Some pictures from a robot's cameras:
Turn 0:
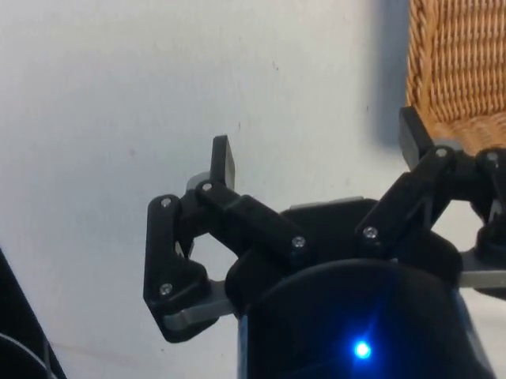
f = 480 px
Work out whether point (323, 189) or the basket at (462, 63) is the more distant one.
point (323, 189)
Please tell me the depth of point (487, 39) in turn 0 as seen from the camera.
41.7 centimeters
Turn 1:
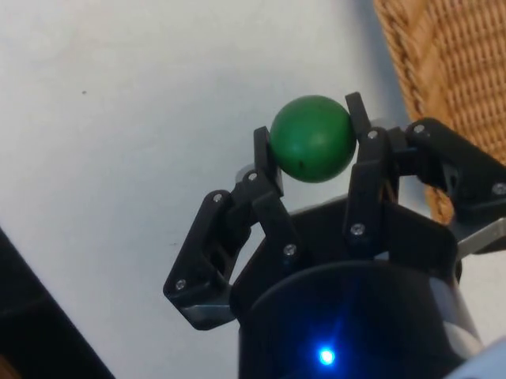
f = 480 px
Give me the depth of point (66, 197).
49.8 centimeters
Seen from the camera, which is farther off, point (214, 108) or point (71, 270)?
point (71, 270)
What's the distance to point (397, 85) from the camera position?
39.2 centimeters
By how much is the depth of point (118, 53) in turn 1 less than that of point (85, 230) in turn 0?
15.8 centimeters
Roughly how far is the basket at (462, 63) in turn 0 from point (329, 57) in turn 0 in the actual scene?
11.7 centimeters
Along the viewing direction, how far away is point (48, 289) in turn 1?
58.4 centimeters
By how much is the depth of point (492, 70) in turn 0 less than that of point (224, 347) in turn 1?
18.5 centimeters
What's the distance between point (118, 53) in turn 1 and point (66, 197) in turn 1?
17.3 centimeters
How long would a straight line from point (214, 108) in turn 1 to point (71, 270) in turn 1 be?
27.8 centimeters
